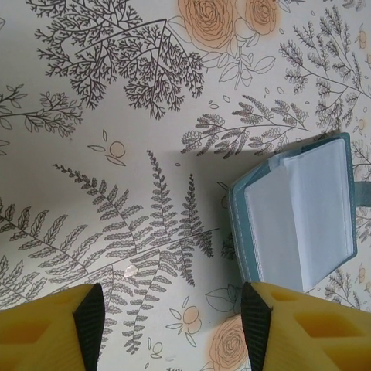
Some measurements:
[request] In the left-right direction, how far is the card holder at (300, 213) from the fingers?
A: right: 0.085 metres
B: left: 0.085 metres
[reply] A: right: 0.085 metres
